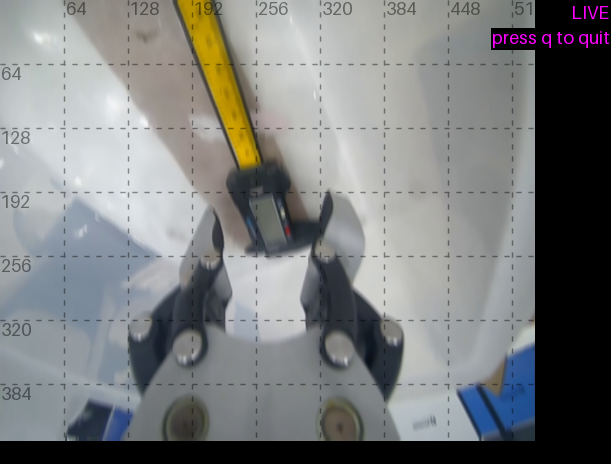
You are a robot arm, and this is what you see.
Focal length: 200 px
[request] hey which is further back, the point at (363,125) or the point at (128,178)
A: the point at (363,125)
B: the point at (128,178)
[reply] B
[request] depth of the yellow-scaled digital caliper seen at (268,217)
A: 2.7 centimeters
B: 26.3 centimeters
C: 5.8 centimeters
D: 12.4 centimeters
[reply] D
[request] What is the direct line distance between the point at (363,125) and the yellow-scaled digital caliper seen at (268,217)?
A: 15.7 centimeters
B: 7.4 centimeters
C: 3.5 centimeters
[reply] B
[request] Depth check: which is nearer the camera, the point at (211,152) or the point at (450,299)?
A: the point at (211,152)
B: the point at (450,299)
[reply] A
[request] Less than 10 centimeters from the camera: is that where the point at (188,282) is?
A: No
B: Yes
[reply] B
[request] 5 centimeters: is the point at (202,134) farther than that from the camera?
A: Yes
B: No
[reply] A
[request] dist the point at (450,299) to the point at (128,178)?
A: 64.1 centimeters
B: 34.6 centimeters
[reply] B
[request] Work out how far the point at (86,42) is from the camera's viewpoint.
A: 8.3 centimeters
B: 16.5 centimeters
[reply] A
